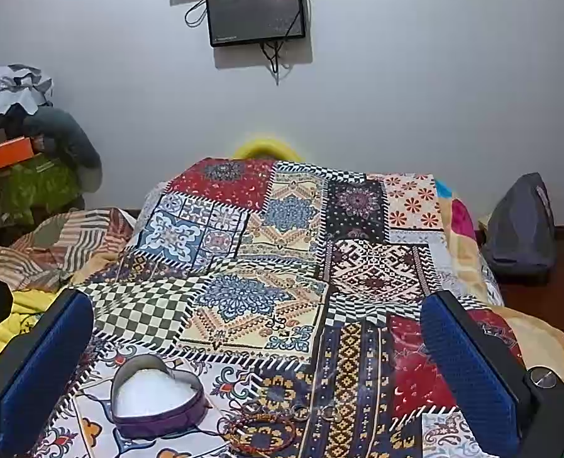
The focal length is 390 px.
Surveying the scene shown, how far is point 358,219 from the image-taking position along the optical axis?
0.85 meters

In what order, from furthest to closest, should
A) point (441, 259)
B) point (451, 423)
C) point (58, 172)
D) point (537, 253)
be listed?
point (58, 172), point (537, 253), point (441, 259), point (451, 423)

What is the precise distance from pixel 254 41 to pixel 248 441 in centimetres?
144.1

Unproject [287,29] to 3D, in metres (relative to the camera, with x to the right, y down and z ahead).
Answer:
(0.029, -0.770, 1.366)

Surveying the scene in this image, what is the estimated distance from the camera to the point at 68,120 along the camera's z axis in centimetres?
158.9

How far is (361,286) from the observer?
0.69 metres

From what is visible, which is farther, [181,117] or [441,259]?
[181,117]

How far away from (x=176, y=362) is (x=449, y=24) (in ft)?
5.03

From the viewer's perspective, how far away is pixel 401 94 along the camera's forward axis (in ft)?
4.83

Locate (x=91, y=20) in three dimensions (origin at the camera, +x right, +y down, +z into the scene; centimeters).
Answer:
(-90.9, -98.5, 150.1)

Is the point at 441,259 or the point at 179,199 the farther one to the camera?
the point at 179,199

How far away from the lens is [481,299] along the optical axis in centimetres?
62.1

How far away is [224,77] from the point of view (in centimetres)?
155.6

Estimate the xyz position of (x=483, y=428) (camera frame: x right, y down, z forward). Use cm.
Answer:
(5.0, 5.1, 7.8)

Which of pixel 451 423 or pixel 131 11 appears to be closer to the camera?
pixel 451 423

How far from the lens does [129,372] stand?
1.291 feet

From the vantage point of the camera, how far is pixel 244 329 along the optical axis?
46.8 cm

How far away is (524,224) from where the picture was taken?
4.490ft

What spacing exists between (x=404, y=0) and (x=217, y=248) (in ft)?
4.04

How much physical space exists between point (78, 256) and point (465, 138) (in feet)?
5.08

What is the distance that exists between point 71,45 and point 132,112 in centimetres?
50.2

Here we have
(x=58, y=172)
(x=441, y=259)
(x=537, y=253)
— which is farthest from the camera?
(x=58, y=172)

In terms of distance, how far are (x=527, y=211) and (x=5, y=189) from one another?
7.465ft
